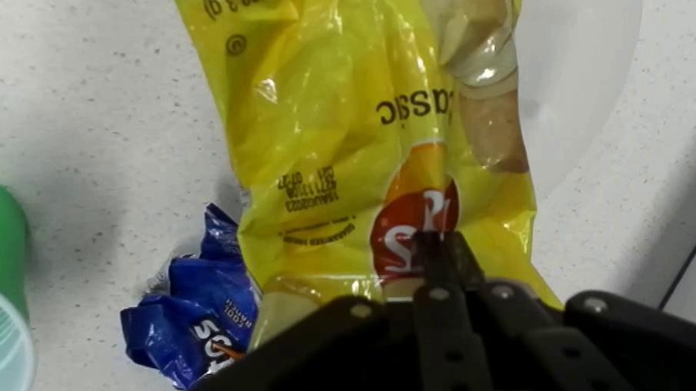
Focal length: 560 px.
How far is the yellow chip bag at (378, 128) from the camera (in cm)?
16.6
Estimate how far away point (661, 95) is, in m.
0.43
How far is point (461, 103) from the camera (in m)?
0.16
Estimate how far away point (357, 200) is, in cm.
16.6
